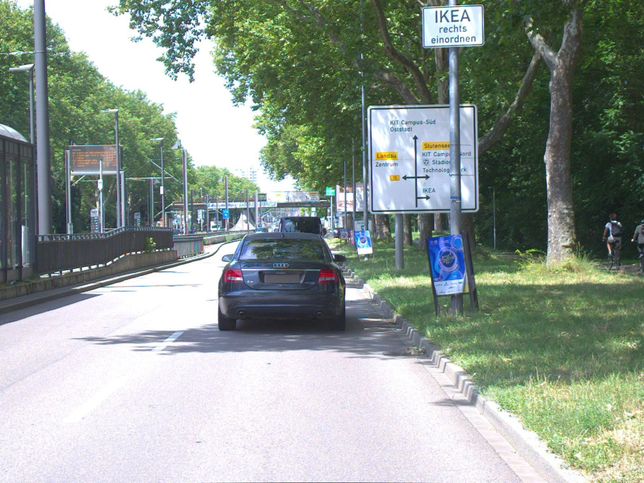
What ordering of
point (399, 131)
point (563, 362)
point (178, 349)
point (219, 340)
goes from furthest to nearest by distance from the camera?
point (399, 131) > point (219, 340) > point (178, 349) > point (563, 362)

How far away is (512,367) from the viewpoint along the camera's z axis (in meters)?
13.9

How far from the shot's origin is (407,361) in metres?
16.6

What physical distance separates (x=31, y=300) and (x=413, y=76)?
3032cm

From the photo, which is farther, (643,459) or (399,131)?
(399,131)

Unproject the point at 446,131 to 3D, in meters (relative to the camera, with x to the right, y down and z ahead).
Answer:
(3.72, -3.29, 41.33)

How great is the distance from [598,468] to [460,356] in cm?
707

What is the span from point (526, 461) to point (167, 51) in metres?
41.3

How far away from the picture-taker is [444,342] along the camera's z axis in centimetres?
1650

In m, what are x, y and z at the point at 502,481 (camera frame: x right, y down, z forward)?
(1.12, 1.49, 8.59)

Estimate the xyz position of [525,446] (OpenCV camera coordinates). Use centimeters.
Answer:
(141, 141, 960)

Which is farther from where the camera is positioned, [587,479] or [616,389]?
[616,389]

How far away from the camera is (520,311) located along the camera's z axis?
21.1 meters

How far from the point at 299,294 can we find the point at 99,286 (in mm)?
16186

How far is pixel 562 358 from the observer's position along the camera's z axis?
14.4m

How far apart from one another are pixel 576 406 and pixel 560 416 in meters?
0.78

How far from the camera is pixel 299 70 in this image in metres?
53.7

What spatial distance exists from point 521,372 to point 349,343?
5740 mm

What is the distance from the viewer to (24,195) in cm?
2726

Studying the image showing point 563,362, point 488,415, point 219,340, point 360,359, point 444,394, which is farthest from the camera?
point 219,340

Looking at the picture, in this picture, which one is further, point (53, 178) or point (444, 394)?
point (53, 178)

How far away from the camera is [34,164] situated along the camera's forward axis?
29105mm

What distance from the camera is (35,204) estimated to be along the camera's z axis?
27954 millimetres
